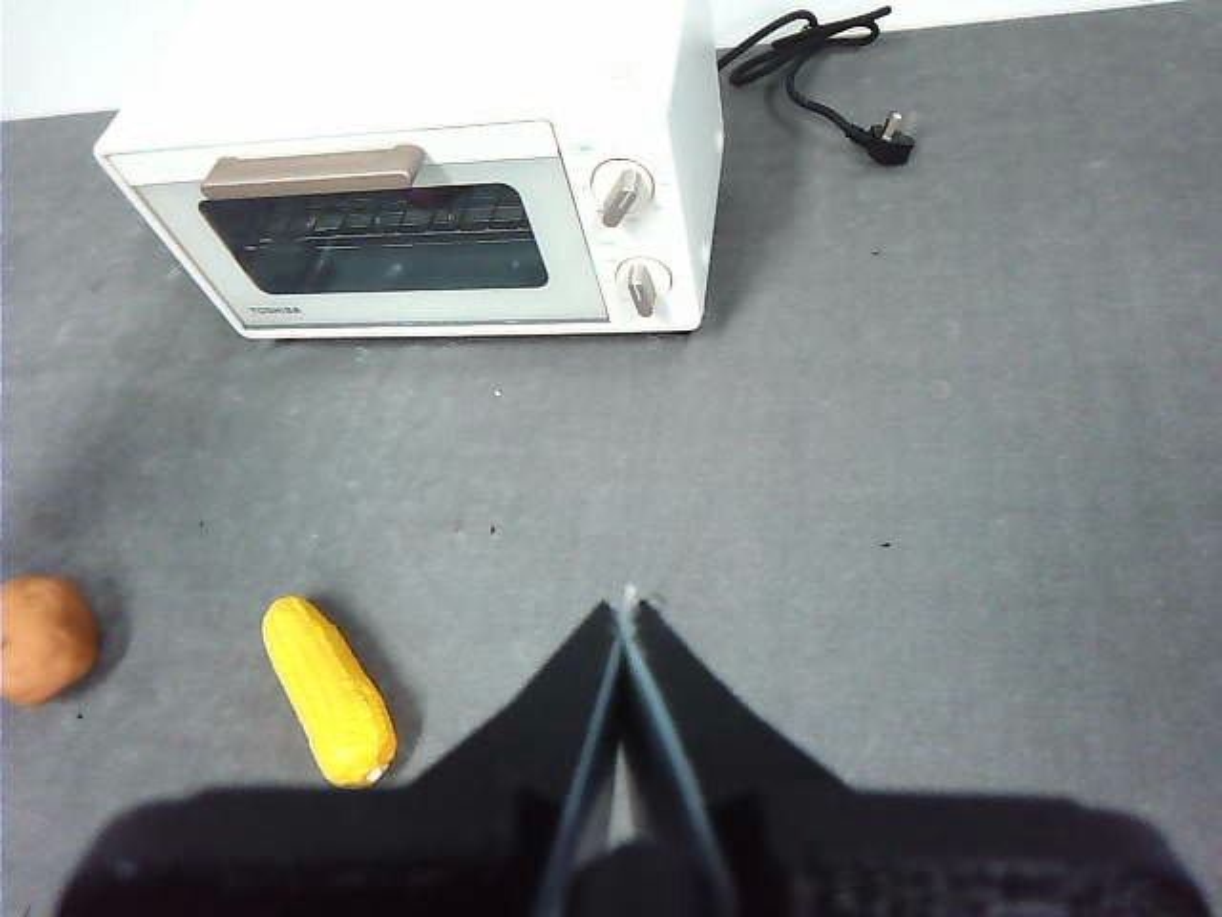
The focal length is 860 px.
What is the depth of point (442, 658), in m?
0.519
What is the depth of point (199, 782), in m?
0.500
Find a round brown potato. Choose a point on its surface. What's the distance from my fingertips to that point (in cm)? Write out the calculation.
Where the fingertips would meet: at (625, 621), depth ≈ 13.4 cm
Round brown potato: at (48, 619), depth ≈ 52.5 cm
Forward = object depth - fingertip depth = 52.5 - 13.4 = 39.1 cm
Right of the fingertips ≈ -35.1 cm
Down from the fingertips ≈ 7.4 cm
Distance = √(forward² + right² + down²) = √(39.1² + (-35.1)² + 7.4²) = 53.1 cm
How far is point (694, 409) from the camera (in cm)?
59.0
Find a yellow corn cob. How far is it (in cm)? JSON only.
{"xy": [337, 702], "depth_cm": 47.3}
